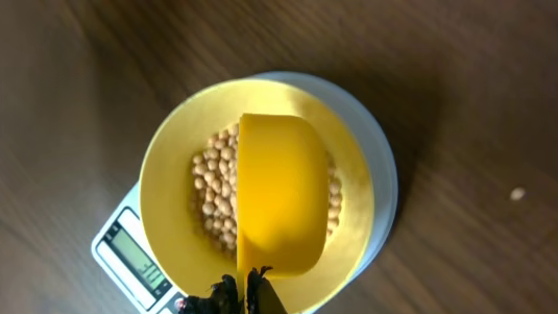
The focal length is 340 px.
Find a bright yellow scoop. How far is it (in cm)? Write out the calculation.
Position in the image: (283, 172)
Edges: (280, 277), (284, 116)
Apparent size = √((284 - 280)² + (277 - 116)²) = 161 px
Actual size ≈ 5.7 cm
Distance = focal length · actual size / apparent size = 340 · 5.7 / 161 = 12.0 cm
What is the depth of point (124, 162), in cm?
27.9
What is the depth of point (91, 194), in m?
0.291
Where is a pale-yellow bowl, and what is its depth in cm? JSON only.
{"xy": [195, 266], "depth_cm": 19.5}
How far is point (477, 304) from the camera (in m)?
0.213
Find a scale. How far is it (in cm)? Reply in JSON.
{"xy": [123, 255], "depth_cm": 26.6}
